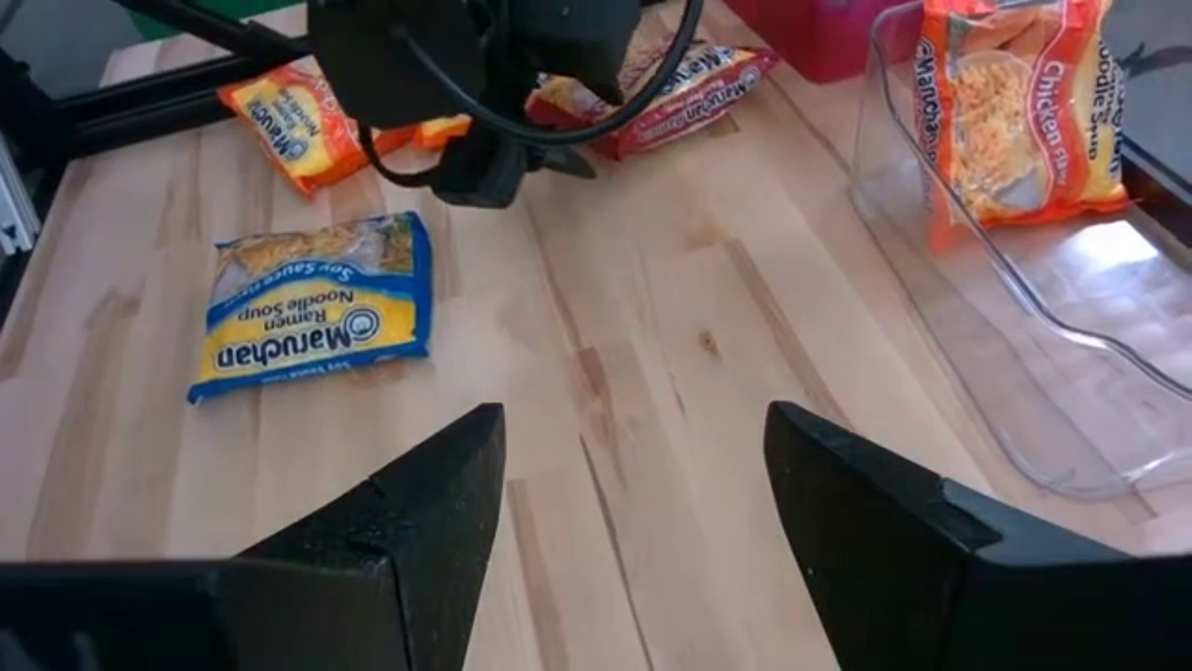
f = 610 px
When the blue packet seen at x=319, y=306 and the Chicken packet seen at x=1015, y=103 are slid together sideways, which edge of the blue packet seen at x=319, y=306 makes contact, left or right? Right.
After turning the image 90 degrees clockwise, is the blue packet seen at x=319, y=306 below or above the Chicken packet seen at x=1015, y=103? Above.
